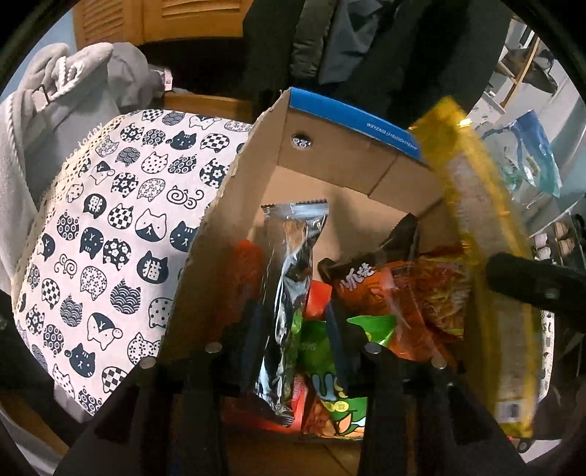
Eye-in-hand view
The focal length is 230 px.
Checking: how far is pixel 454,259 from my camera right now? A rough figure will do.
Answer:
Approximately 15 cm.
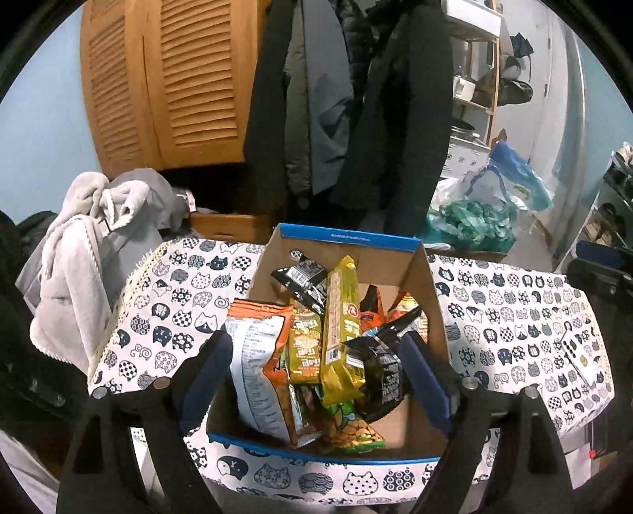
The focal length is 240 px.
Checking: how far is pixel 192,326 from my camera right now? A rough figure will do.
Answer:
Approximately 37 cm.
